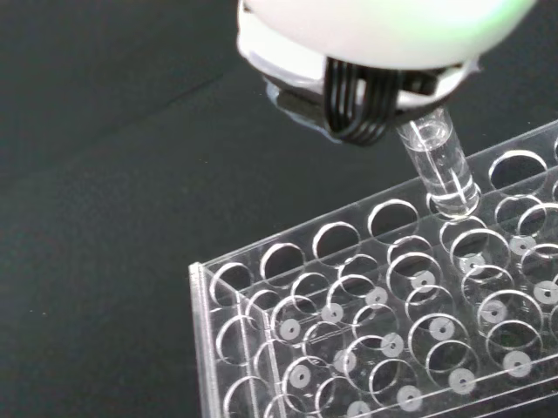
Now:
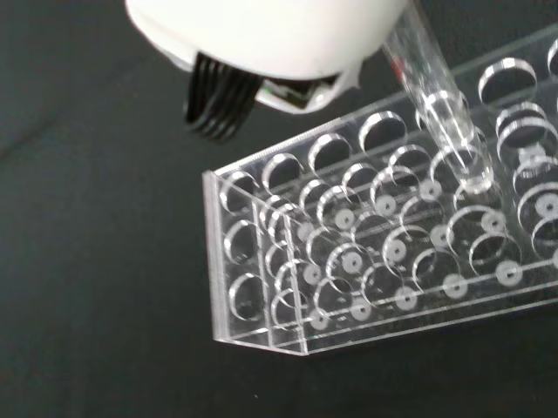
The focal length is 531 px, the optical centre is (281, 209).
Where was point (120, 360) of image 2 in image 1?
out of view
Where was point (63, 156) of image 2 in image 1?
[0, 235]
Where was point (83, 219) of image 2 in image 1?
[18, 304]
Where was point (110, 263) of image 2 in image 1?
[47, 352]
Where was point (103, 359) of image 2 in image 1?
out of view
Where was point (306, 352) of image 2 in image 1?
out of view
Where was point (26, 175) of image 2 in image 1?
out of view
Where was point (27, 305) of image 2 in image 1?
out of view
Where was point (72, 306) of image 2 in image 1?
out of view
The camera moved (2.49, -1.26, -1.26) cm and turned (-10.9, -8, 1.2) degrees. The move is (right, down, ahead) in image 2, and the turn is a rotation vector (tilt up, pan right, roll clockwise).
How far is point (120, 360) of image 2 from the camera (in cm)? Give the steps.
Match in image 1: out of view, so can't triangulate
Depth by eye ≈ 34.9 cm
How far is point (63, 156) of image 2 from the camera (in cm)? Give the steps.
Match in image 1: (0, 235)
Lens distortion: small
Without the rotation = (0, 235) rotated by (10.9, 8, -1.2) degrees = (87, 140)
Shift in x = 87 − 63 = 24 px
Pixels from centre = 87 − 281 = -194 px
Depth = (focal length × move right − pixels from centre × move ahead) ÷ shift = (531 × 2.49 − (-194) × (-1.26)) ÷ 24 = (1322.19 − 244.44) ÷ 24 = 1077.75 ÷ 24 = 44.9 cm
